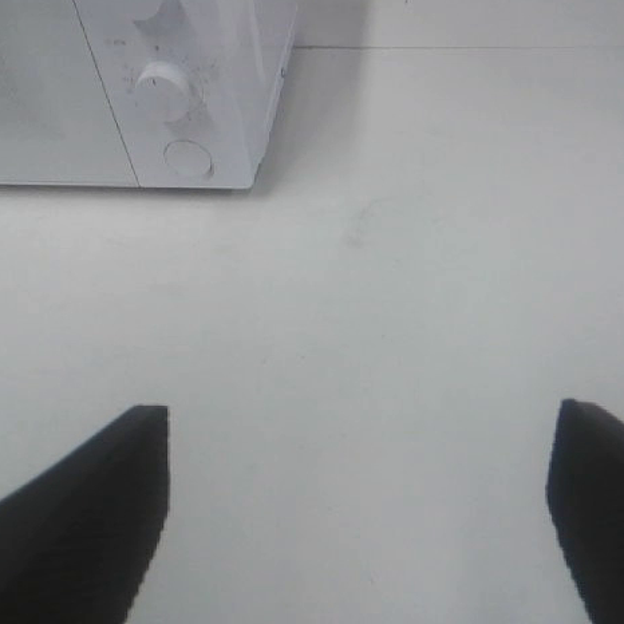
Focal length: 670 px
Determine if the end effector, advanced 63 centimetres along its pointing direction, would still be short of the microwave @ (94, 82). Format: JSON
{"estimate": false}

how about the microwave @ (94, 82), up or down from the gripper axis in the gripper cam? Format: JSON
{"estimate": "up"}

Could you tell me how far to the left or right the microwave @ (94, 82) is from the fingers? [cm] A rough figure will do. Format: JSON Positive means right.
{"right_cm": -18}

